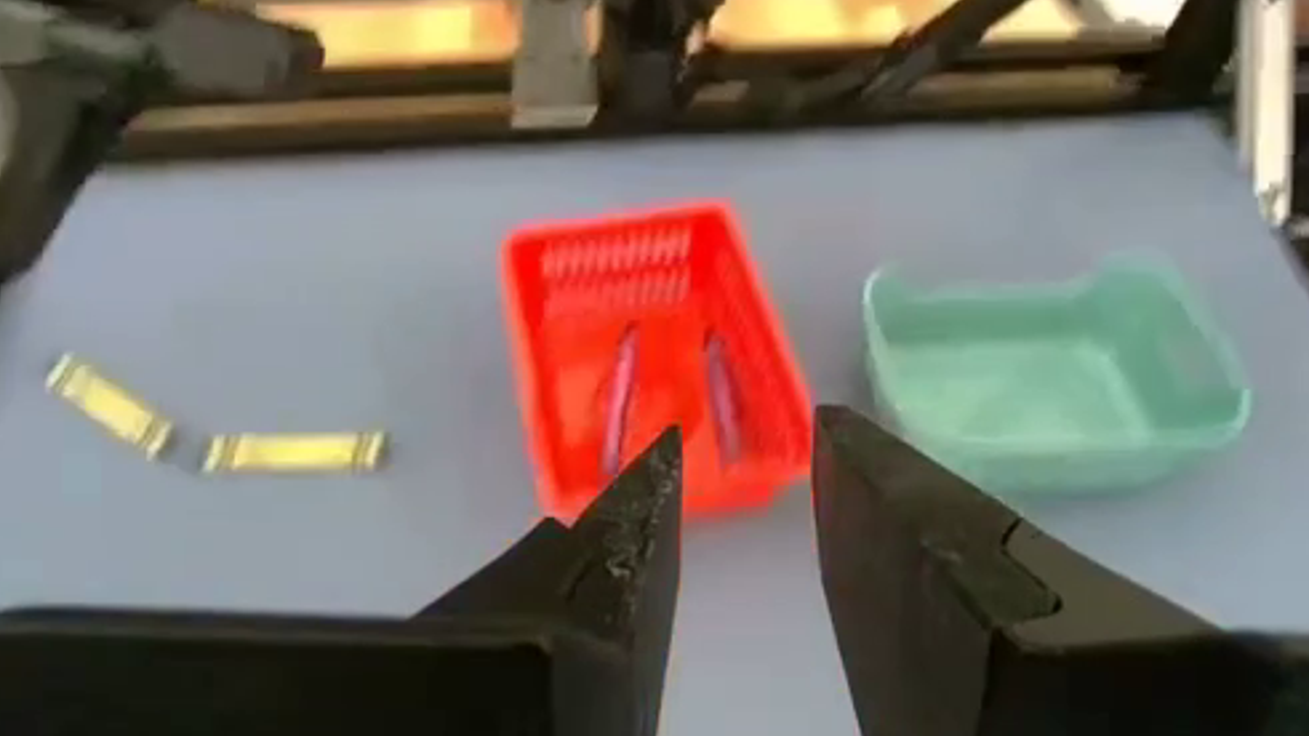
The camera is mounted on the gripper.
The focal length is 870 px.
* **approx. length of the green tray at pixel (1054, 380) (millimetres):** 160
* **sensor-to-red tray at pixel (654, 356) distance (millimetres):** 437
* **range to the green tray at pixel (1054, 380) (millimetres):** 431
